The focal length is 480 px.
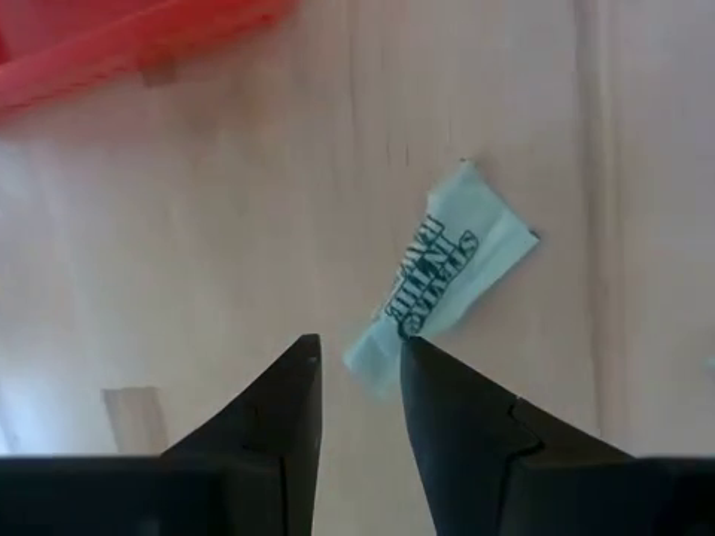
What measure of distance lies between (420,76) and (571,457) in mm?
101

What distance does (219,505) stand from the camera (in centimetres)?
3.5

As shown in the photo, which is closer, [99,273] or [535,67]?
[535,67]

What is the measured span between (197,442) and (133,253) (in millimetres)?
108

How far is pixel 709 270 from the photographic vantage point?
133 mm

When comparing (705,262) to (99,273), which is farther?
(99,273)

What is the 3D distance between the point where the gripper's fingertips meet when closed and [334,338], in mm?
40

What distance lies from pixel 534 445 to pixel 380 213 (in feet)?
0.285

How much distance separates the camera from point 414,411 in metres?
0.095

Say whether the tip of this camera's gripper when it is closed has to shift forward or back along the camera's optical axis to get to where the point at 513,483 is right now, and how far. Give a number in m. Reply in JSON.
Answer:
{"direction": "back", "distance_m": 0.051}

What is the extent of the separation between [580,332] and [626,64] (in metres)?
0.070

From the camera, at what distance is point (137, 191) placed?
14.5cm

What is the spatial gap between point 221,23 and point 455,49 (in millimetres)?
59

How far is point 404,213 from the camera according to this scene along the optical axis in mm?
138

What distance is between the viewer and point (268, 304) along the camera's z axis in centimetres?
14.9

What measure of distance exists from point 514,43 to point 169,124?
9.7 cm

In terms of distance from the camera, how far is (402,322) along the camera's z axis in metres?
0.144

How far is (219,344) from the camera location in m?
0.154

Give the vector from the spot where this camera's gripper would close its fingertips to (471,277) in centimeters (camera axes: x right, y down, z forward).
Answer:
(3.0, -1.8, 2.9)

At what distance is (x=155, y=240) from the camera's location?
0.485ft

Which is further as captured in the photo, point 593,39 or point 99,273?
point 99,273

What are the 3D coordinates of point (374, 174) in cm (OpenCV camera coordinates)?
(0.4, -2.6, 13.6)

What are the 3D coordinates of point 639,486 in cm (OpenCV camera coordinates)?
(2.2, 1.7, 4.0)

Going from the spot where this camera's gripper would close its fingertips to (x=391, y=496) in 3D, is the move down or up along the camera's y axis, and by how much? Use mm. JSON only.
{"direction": "down", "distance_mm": 56}

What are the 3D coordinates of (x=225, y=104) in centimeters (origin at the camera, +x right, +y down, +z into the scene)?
(-3.8, -4.7, 13.6)
